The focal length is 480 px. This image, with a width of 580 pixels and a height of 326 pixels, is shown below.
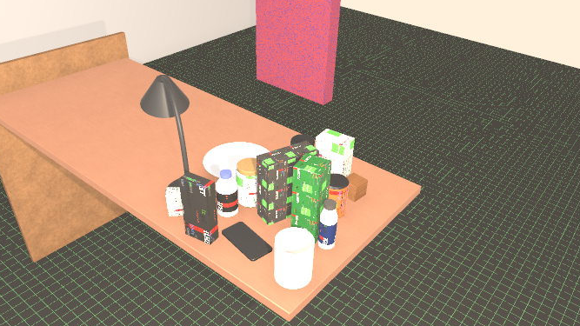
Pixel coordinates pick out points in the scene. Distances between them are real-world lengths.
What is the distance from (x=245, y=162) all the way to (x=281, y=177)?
0.478 ft

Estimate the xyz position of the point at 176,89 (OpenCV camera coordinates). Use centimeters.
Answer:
(-34.0, -22.0, 145.9)

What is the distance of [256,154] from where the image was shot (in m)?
1.588

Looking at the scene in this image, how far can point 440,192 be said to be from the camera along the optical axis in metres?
2.843

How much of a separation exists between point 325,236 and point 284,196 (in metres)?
0.160

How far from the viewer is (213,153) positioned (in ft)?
5.146

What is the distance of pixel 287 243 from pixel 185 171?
39.8cm

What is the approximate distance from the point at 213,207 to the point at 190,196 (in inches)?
2.38

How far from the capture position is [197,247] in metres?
1.230

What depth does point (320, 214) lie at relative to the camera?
1.203 meters

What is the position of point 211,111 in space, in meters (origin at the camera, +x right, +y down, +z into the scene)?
(-0.297, -0.194, 1.848)

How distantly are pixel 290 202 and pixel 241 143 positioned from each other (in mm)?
392

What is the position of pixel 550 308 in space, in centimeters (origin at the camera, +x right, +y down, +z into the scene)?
(118.2, 66.1, 212.5)

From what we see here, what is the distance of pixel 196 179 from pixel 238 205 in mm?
236

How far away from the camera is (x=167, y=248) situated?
239.1 centimetres

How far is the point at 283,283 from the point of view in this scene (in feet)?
3.673

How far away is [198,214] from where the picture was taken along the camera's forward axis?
1199 mm

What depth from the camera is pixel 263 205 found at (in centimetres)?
129.2
